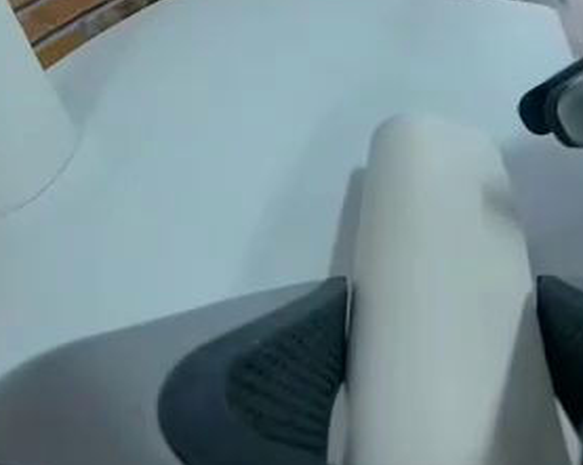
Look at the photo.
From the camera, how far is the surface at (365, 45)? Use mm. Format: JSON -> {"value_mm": 256}
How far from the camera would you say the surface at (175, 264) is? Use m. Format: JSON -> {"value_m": 0.179}
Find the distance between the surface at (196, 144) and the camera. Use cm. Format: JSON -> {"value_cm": 22.5}
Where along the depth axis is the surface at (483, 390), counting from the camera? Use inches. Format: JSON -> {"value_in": 3.0}
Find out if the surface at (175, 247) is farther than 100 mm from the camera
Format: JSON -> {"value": true}
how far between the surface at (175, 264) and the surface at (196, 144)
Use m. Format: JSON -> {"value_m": 0.087}
